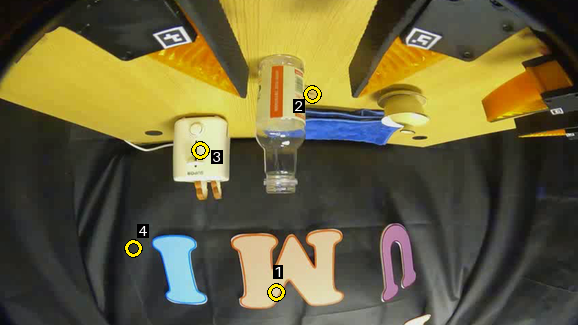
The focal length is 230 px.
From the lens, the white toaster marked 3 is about 0.466 metres away.
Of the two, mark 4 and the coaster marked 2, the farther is mark 4.
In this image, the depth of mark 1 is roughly 0.625 metres.
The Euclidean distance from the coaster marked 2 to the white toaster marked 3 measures 0.277 metres.
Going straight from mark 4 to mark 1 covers 0.552 metres.
